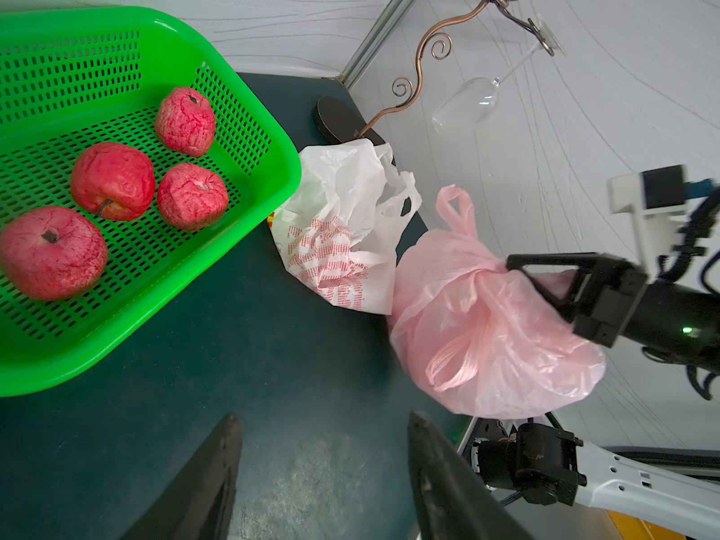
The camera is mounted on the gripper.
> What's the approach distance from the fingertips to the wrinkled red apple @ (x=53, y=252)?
15.4 cm
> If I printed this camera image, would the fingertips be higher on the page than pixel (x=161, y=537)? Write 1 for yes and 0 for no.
1
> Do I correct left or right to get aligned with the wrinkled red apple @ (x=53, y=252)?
left
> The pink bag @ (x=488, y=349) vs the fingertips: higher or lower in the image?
higher
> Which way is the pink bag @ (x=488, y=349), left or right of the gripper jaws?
right
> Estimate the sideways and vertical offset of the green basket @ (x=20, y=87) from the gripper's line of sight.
left 29.2 cm, then up 9.8 cm
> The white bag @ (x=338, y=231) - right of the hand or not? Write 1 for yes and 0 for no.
1
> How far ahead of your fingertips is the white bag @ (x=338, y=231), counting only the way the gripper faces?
33.5 cm
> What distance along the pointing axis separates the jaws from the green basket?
26.5 cm
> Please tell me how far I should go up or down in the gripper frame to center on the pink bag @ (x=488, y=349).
down 12.7 cm
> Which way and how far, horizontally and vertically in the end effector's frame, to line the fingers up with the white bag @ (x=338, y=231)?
right 1.6 cm, then down 6.8 cm
